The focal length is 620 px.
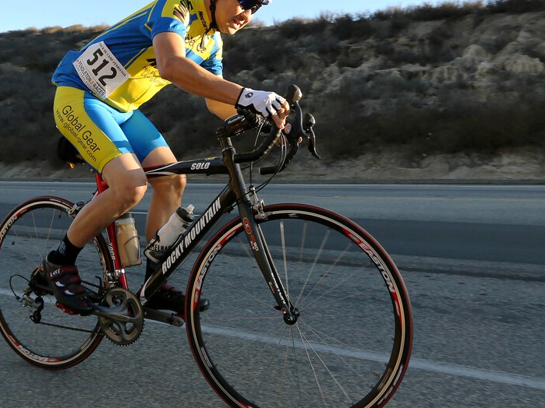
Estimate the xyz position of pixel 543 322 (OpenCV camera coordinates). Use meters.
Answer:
(1.80, 0.79, 4.17)

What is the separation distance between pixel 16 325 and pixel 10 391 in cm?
68

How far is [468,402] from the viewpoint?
297cm

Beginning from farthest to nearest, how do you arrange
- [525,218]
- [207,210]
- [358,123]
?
[358,123], [525,218], [207,210]

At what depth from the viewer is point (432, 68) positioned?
2431 cm

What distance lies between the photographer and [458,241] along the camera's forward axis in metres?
7.13

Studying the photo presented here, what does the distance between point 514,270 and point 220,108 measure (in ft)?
11.6

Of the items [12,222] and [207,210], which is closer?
[207,210]

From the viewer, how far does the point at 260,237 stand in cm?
278

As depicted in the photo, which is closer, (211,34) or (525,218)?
(211,34)

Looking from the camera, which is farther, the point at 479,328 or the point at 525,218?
the point at 525,218

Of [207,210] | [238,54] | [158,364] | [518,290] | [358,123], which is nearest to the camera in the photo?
[207,210]

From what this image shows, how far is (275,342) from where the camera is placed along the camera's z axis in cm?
367

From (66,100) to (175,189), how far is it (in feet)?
2.52

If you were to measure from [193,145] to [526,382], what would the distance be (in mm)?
19371

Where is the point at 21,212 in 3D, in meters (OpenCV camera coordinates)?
(-1.52, 0.05, 3.75)

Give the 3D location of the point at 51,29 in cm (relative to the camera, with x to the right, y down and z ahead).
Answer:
(-1961, -1543, 5436)

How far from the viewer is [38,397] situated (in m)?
3.18

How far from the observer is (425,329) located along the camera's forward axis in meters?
4.07

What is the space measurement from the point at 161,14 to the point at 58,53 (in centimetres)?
4366

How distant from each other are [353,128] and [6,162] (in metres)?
14.7

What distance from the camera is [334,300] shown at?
4666mm

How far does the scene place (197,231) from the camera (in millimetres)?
2996
